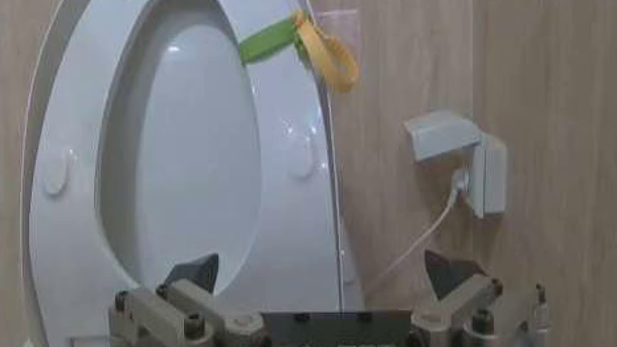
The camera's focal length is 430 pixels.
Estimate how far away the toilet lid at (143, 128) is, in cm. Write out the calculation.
Actual span ≈ 36.6 cm
Edges: (24, 139), (327, 112)
Apparent span = sqrt((327 - 24)^2 + (139 - 112)^2) = 304 px
Depth = focal length * actual span / apparent span = 430 * 36.6 / 304 = 51.8 cm
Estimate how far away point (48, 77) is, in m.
0.529
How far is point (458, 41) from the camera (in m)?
0.798
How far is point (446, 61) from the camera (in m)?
0.801
